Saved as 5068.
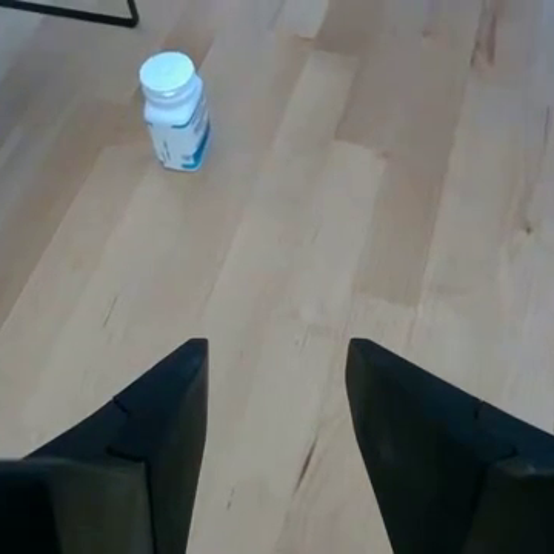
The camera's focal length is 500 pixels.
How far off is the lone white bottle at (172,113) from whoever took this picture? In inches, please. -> 14.2 inches.
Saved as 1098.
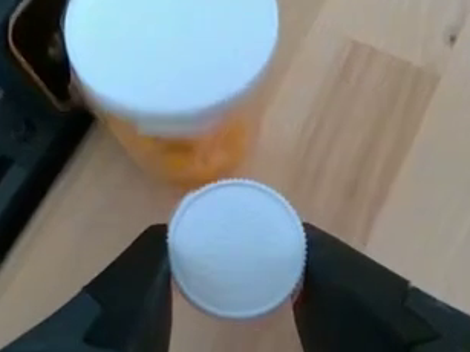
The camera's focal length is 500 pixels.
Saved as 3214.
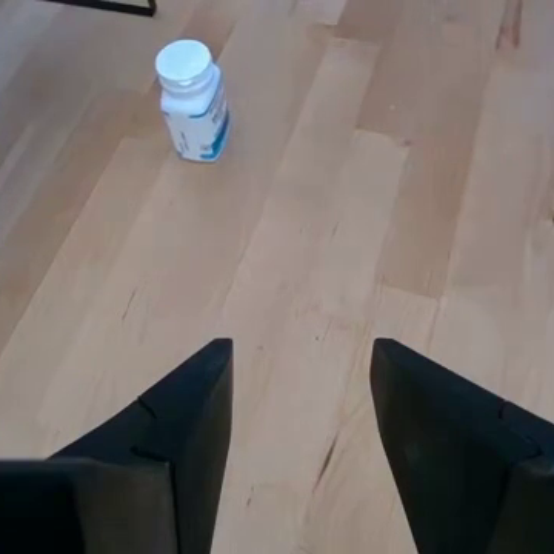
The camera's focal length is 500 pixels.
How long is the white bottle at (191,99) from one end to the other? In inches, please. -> 3.5 inches.
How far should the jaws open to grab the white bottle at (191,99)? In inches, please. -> 2.0 inches.
